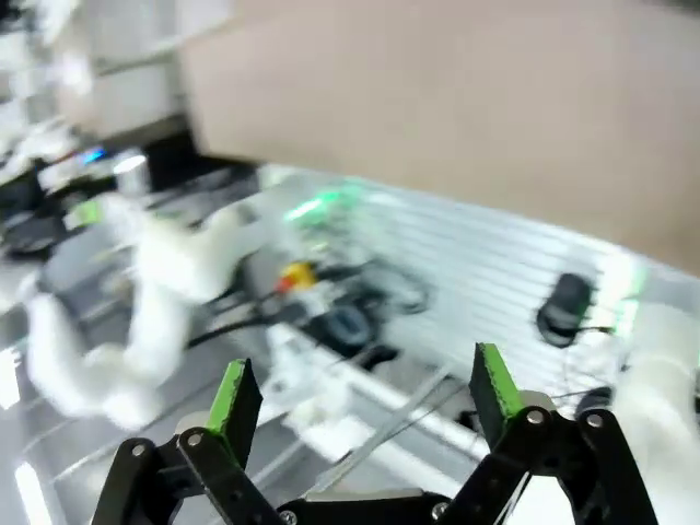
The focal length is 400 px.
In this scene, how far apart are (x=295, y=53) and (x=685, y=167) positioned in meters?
0.56

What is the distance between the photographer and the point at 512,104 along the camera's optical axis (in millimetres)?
395

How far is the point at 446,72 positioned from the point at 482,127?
80 mm

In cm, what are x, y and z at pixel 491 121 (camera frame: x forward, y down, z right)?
(42.4, -17.5, 16.6)

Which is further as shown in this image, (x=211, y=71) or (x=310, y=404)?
(x=310, y=404)

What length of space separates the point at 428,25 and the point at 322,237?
563mm

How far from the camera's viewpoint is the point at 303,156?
0.67 meters

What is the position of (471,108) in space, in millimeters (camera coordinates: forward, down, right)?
(432, -193, 145)

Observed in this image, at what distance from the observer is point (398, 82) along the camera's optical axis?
478 mm

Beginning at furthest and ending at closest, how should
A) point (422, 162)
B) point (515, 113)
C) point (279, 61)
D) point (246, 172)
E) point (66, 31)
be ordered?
point (246, 172) → point (66, 31) → point (279, 61) → point (422, 162) → point (515, 113)

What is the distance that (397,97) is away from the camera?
1.620 feet

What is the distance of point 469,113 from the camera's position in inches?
17.19

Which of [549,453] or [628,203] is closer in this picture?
[549,453]

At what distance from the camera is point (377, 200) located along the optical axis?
79.9 cm

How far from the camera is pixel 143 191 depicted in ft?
5.41

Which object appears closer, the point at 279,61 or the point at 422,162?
the point at 422,162

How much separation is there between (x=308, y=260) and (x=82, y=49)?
1888mm

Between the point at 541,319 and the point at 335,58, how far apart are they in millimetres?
502

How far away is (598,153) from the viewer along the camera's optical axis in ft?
1.16

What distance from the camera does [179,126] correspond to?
5.767 ft

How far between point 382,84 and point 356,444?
0.99 metres

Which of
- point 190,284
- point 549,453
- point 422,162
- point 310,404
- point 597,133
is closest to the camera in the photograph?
point 549,453

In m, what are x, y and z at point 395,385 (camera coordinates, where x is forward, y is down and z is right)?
(0.962, 0.286, 0.113)
